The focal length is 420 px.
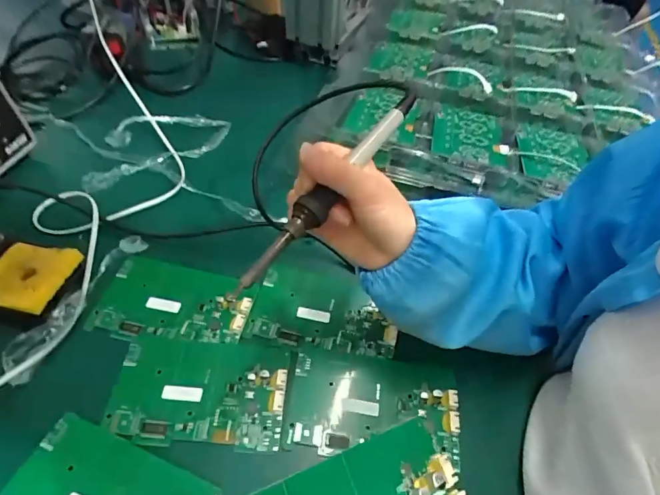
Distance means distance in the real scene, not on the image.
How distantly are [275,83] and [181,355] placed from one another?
49.0cm

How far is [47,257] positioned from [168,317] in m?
0.12

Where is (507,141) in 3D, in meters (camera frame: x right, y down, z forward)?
(0.210, -0.125, 0.491)

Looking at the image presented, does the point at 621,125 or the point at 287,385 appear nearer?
the point at 287,385

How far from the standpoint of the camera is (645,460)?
0.20 metres

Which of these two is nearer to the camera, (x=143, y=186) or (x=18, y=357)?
(x=18, y=357)

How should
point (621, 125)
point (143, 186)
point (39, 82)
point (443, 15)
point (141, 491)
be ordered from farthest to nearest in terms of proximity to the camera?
point (443, 15)
point (39, 82)
point (621, 125)
point (143, 186)
point (141, 491)

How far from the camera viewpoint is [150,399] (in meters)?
0.32

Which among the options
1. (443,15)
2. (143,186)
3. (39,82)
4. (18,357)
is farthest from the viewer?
(443,15)

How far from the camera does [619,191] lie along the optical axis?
268 millimetres

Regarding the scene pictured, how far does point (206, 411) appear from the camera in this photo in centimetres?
31.7

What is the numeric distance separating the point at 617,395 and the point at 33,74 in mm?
783

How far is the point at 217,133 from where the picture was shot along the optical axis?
561 millimetres

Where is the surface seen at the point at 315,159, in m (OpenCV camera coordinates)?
(-0.009, -0.055, 0.260)

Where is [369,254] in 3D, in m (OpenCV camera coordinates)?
(0.029, 0.005, 0.308)

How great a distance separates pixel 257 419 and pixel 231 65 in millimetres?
627

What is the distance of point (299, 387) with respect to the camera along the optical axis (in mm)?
335

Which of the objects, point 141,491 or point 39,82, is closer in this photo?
point 141,491

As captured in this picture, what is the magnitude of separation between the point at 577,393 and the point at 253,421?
22.2 cm

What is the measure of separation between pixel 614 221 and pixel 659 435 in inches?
5.44

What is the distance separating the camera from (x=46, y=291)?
34.6 cm

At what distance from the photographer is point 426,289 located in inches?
11.80

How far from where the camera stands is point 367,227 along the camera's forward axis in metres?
0.29
